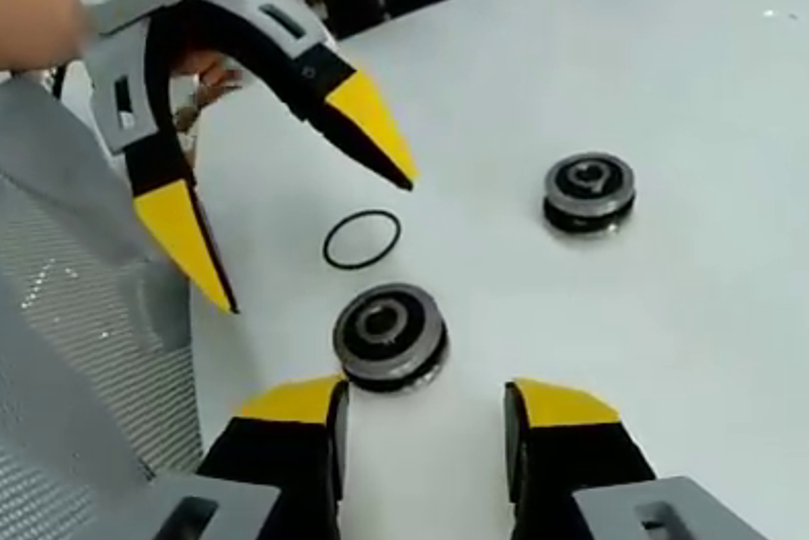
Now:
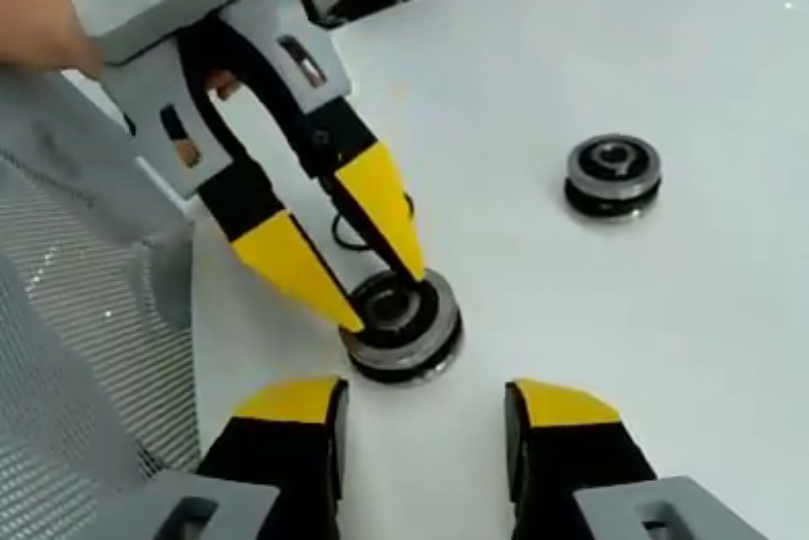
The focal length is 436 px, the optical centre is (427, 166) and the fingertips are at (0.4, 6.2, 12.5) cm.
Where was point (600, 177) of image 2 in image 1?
[576, 196]
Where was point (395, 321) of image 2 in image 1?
[384, 334]
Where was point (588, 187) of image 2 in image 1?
[565, 206]
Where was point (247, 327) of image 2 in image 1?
[246, 344]
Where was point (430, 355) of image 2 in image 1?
[419, 365]
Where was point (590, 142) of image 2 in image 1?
[566, 162]
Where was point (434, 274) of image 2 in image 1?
[419, 290]
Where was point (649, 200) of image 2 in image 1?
[625, 215]
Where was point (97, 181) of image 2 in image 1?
[92, 200]
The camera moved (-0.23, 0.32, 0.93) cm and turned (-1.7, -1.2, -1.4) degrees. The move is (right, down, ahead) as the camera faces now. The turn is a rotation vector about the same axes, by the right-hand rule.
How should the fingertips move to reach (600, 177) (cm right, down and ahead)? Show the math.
In image 1: (576, 196)
Lens distortion: too large to triangulate
Depth ≈ 16.8 cm
Right of the camera ≈ 7.1 cm
Down from the camera ≈ 0.5 cm
From the fingertips = (right, down, depth) − fingertips = (7.1, 0.5, 16.8) − (0.4, 6.2, 12.5) = (6.7, -5.7, 4.3) cm
Would the fingertips close on that exact spot? no
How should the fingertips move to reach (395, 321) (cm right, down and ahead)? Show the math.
In image 1: (384, 334)
Lens distortion: small
Corrected for the turn = (384, 334) rotated by (1.7, 1.2, 1.4) degrees = (390, 318)
Parallax in x = 390 − 395 = -5 px, too small to triangulate
Depth ≈ 13.3 cm
Right of the camera ≈ -1.0 cm
Down from the camera ≈ 5.0 cm
From the fingertips = (right, down, depth) − fingertips = (-1.0, 5.0, 13.3) − (0.4, 6.2, 12.5) = (-1.4, -1.2, 0.8) cm
Would the fingertips close on that exact spot? maybe
